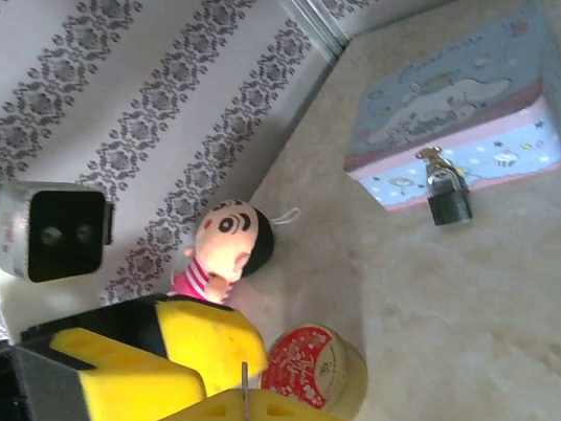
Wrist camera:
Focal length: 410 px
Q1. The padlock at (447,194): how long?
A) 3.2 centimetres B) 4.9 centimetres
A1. B

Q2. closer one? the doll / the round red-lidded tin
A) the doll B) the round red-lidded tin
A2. B

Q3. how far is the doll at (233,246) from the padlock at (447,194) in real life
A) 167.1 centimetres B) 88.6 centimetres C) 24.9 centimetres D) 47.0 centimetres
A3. C

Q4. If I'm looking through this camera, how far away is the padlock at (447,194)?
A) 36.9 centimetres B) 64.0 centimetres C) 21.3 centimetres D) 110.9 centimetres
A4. A

